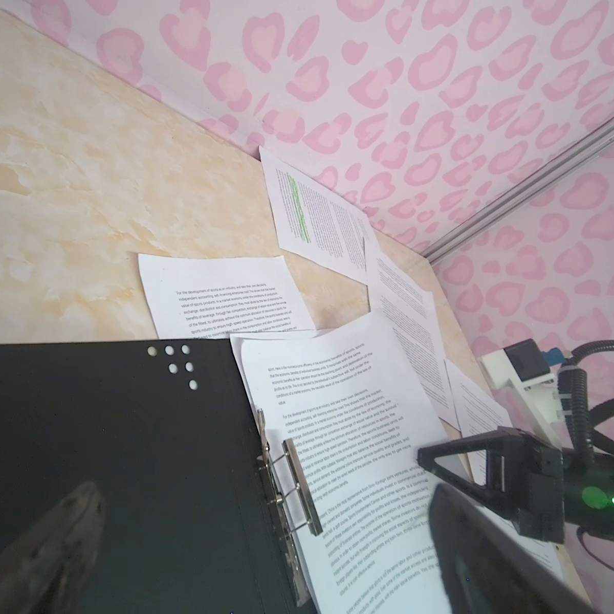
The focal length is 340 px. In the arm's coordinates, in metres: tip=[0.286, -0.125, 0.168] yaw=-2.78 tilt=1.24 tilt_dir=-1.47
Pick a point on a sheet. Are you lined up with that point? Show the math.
Sheet: at (211, 299)
Going straight down, the gripper lands at: (89, 559)
Gap right in the image: about 0.057 m
Gap up in the image: about 0.204 m
Image right, in the arm's axes = (cos(yaw), sin(yaw)) = (cos(-2.78), sin(-2.78)) = (-0.935, -0.354)
Image up, in the arm's axes = (-sin(yaw), cos(yaw)) = (0.354, -0.935)
Move = gap right * image right + gap up * image up = 0.057 * (-0.935, -0.354) + 0.204 * (0.354, -0.935) = (0.019, -0.211) m
Goal = tip + move = (0.286, -0.125) + (0.019, -0.211) = (0.305, -0.336) m
Length of the move = sqrt(0.019^2 + (-0.211)^2) = 0.212 m
Lined up (within 0.02 m)? 0.212 >= 0.02, so no
